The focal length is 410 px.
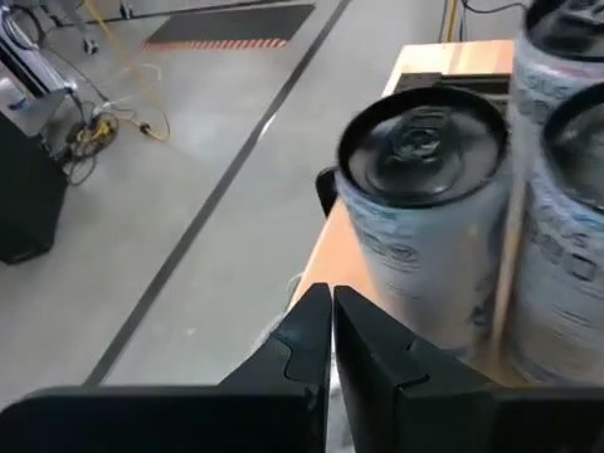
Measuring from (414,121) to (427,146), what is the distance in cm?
1.3

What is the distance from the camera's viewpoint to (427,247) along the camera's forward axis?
0.417 feet

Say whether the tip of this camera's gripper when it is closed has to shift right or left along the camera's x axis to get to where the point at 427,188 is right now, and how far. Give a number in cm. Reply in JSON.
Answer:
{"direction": "right", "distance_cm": 2.9}

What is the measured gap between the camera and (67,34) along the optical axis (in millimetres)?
3471

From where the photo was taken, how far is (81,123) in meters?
2.713

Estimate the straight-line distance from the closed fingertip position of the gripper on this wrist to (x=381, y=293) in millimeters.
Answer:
71

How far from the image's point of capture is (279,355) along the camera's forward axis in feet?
0.217

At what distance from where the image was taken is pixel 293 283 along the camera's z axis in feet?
4.875

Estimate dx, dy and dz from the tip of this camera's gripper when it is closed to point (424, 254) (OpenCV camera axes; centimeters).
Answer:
(3.1, -1.1, 2.1)

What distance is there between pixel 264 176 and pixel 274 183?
0.074 metres

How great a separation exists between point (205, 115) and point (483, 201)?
2380 mm

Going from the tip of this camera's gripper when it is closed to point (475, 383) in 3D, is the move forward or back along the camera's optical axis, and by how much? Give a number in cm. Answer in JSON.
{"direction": "back", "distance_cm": 5.2}

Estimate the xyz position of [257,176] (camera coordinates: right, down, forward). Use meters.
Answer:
(-0.208, -0.230, 1.892)

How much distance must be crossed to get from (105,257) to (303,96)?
127.6 cm

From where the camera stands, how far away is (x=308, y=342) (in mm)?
71

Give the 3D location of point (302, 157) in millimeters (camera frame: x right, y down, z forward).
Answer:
(2, -315, 1879)

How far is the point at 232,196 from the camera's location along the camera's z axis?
73.16 inches

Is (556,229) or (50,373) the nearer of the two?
(556,229)

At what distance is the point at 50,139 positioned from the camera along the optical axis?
2713 millimetres

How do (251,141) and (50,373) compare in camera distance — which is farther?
(251,141)

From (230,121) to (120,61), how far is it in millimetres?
1553

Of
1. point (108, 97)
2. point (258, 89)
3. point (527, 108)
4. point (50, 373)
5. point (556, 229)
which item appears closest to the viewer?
point (556, 229)

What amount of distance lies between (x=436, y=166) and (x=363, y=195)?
0.023 m

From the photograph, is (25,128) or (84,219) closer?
(84,219)

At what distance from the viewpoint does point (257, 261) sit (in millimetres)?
1595

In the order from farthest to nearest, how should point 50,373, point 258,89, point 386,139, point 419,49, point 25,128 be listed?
1. point 25,128
2. point 258,89
3. point 50,373
4. point 419,49
5. point 386,139

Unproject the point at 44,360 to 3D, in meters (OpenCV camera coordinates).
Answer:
(-1.039, 0.541, 1.606)
